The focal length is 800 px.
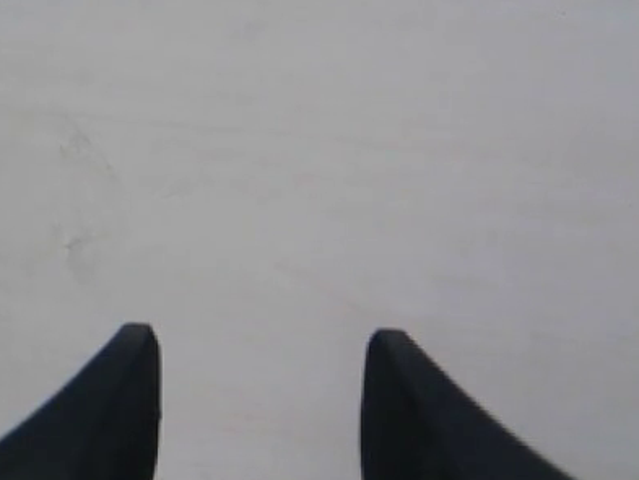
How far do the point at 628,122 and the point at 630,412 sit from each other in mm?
134

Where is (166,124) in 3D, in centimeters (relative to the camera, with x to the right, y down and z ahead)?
(-7.3, -5.5, 37.7)

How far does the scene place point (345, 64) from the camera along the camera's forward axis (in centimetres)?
39.0

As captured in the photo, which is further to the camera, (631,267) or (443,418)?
(631,267)

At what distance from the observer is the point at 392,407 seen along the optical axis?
10.2 centimetres

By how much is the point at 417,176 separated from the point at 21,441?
290 mm

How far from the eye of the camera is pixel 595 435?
0.995 ft

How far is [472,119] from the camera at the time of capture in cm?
37.3

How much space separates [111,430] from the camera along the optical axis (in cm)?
8.5

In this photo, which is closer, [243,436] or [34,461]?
[34,461]

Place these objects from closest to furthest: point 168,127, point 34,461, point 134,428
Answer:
point 34,461, point 134,428, point 168,127

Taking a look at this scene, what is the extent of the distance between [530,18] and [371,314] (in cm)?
18.2

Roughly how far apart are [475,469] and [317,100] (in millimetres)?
310

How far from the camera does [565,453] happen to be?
30.0cm

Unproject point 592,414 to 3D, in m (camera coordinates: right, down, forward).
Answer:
(0.097, 0.062, 0.307)

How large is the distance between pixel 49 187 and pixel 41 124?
0.130ft

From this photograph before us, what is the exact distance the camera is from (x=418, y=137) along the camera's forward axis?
367 mm

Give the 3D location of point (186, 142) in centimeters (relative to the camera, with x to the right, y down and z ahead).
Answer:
(-6.3, -4.6, 37.1)

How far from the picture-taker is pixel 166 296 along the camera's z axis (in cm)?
32.8

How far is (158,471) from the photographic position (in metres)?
0.292

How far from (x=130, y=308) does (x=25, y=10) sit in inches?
7.84

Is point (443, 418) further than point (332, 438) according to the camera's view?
No

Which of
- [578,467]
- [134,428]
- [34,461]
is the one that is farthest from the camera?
[578,467]
